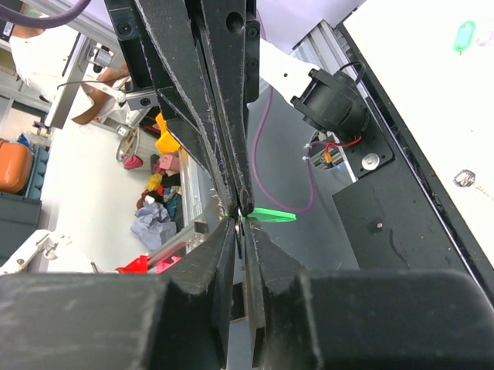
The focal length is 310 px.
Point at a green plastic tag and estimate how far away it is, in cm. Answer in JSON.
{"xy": [465, 32], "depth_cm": 44.9}
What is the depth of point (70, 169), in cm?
233.7
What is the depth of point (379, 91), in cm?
53.3
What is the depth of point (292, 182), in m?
0.62
